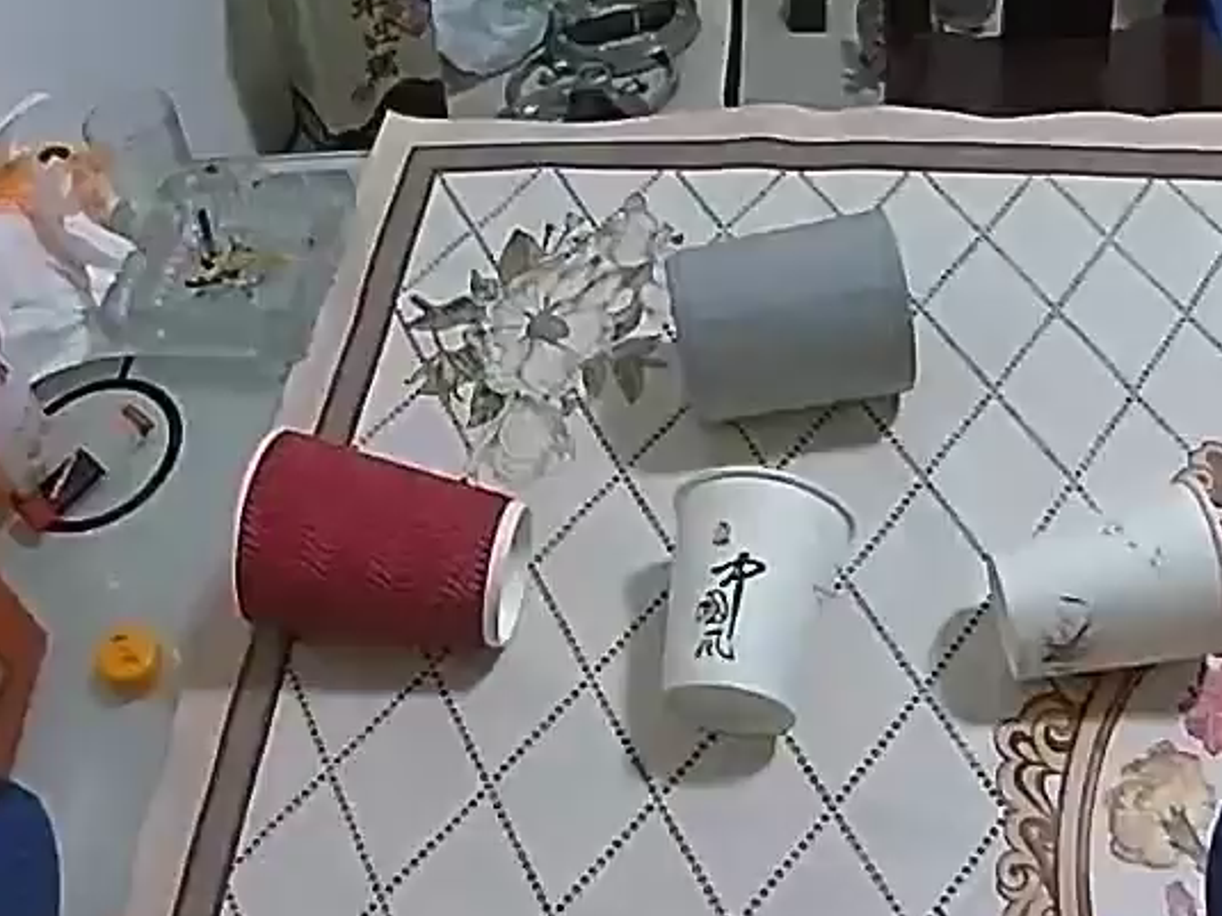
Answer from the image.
Horizontal move in the image needed to bring the grey cup at (791, 318) to the red ribbed cup at (375, 576): left.
Considering only the image's vertical axis, the way the grey cup at (791, 318) lies from the red ribbed cup at (375, 576) is up.
